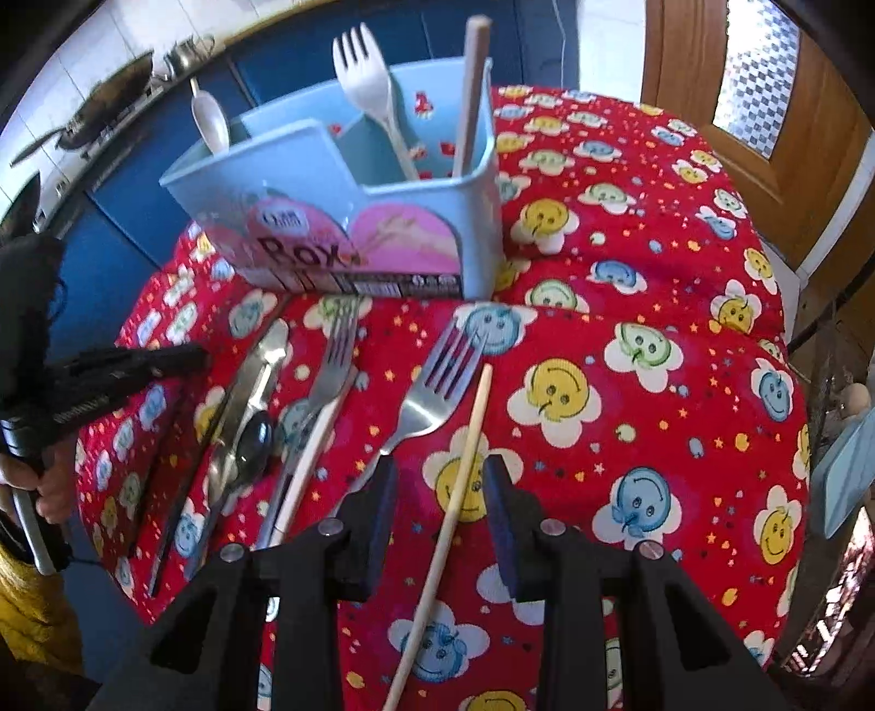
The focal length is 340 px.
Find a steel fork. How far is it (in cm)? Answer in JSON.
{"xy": [431, 394], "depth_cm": 14.9}
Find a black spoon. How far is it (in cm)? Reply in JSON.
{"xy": [252, 443], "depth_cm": 14.8}
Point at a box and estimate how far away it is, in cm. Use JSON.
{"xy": [382, 218], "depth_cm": 12.8}
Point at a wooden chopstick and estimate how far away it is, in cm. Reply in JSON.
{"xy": [465, 459], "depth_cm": 13.3}
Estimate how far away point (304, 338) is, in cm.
18.0
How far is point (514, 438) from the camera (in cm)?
13.5
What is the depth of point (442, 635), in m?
0.106
